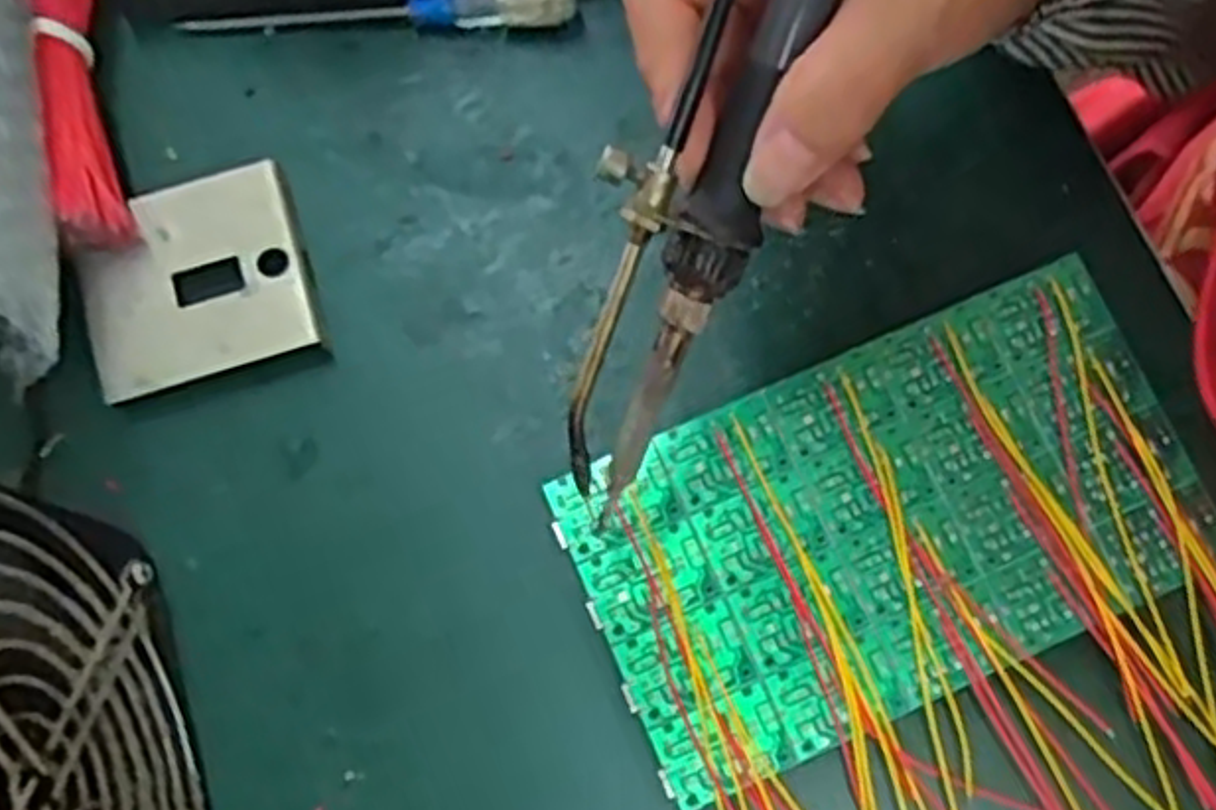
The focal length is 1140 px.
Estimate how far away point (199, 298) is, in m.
0.342
